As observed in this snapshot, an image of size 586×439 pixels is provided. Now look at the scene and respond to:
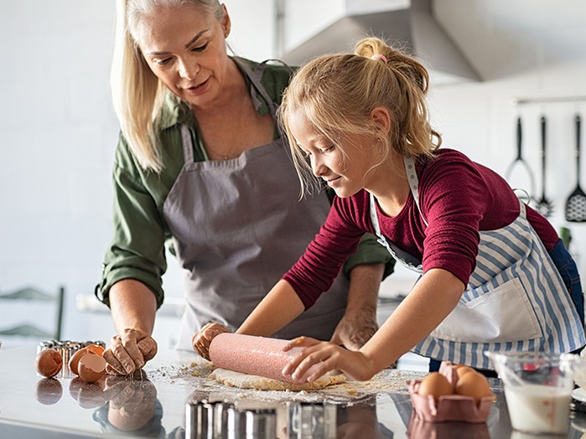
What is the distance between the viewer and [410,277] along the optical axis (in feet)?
9.83

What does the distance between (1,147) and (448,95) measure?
2034 millimetres

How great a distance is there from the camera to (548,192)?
9.25 feet

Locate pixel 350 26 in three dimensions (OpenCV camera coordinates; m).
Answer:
(0.19, -0.63, 2.83)

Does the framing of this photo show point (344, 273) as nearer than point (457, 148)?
Yes

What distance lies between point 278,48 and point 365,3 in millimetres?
485

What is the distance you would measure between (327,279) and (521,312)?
0.34 m

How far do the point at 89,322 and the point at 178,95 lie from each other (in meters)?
2.14

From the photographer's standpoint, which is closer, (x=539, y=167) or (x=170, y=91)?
(x=170, y=91)

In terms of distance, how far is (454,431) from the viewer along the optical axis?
0.97 meters

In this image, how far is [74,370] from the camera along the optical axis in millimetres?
1358

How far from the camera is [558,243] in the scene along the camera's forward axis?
1.54m

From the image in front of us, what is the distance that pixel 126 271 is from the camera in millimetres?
1639

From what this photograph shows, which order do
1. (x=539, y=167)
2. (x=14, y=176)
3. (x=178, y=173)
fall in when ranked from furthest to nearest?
(x=14, y=176) > (x=539, y=167) > (x=178, y=173)

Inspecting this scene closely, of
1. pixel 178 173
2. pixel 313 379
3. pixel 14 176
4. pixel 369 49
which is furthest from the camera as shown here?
pixel 14 176

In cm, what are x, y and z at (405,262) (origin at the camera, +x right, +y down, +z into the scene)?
(20, 8, 152)

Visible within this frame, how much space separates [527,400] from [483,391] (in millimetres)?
64

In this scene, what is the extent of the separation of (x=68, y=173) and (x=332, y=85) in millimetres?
2548

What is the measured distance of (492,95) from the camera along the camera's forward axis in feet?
9.49

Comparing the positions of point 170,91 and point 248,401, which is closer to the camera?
point 248,401

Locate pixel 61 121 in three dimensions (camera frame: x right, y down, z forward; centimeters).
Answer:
(-99, -42, 367)

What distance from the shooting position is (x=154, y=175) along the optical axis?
5.55 feet

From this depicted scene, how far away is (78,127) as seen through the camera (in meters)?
3.63
